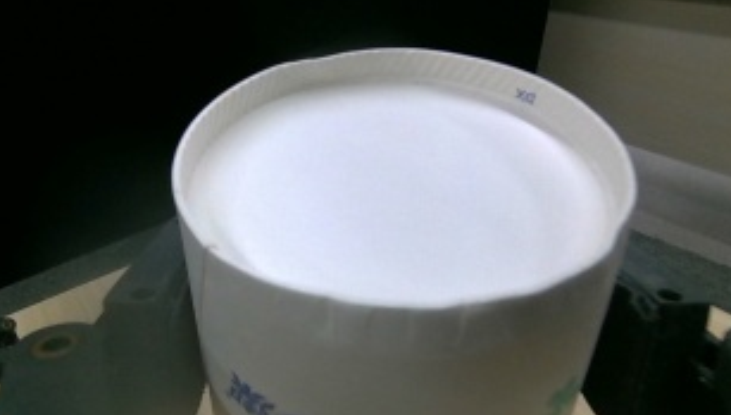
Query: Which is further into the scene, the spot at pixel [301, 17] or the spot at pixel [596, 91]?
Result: spot at pixel [596, 91]
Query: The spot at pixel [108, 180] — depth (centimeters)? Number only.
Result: 71.1
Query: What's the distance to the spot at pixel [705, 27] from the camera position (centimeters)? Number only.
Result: 132.9
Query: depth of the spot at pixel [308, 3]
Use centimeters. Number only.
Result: 78.3
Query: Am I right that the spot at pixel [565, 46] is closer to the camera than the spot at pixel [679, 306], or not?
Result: no
